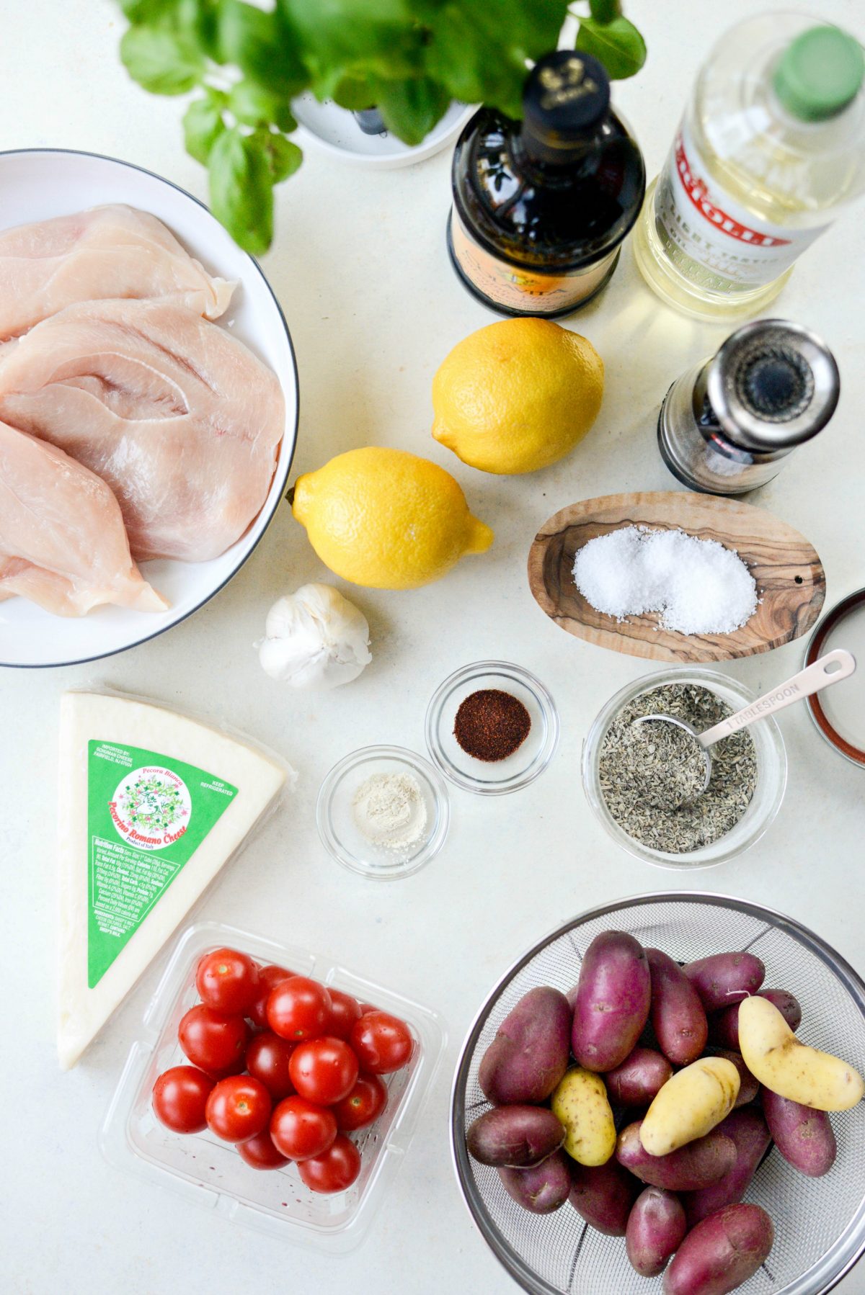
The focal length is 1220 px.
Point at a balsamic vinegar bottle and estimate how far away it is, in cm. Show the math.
Position in the image: (546, 192)
Edge pixels: (509, 314), (585, 55)
Span in pixels = sqrt((585 - 509)**2 + (314 - 55)**2) = 270 px
Actual span ~ 10.1 cm
Depth = focal length * actual span / span in pixels = 1220 * 10.1 / 270 = 45.6 cm
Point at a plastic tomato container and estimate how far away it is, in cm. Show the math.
Position in the image: (219, 1158)
Edge pixels: (123, 1067), (406, 1150)
Span in pixels = sqrt((406 - 123)**2 + (1150 - 1067)**2) = 295 px
Actual span ~ 13.3 cm
Depth = focal length * actual span / span in pixels = 1220 * 13.3 / 295 = 55.0 cm
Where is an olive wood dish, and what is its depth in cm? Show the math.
Position in the image: (706, 522)
Edge pixels: (529, 561), (825, 584)
Span in pixels = sqrt((825 - 529)**2 + (584 - 561)**2) = 297 px
Actual span ~ 13.1 cm
Depth = focal length * actual span / span in pixels = 1220 * 13.1 / 297 = 53.8 cm
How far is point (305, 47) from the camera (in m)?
0.359
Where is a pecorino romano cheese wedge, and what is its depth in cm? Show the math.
Position in the image: (140, 840)
Edge pixels: (65, 1069), (182, 717)
Span in pixels = sqrt((182 - 65)**2 + (1069 - 717)**2) = 371 px
Actual span ~ 17.3 cm
Depth = focal length * actual span / span in pixels = 1220 * 17.3 / 371 = 56.9 cm
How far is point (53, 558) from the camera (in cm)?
53.5
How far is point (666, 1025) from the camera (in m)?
0.487
